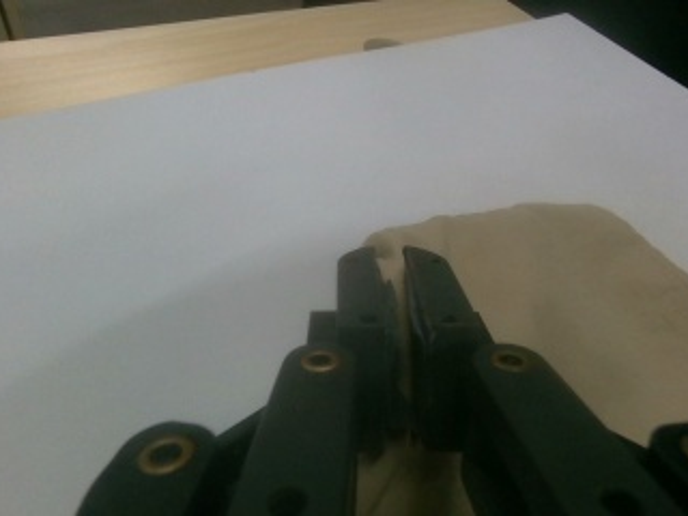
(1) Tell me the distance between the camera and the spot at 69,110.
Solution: approximately 23.2 cm
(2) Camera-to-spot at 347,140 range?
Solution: approximately 27.3 cm
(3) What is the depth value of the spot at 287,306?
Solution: approximately 19.4 cm
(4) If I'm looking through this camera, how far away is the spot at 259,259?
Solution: approximately 20.5 cm
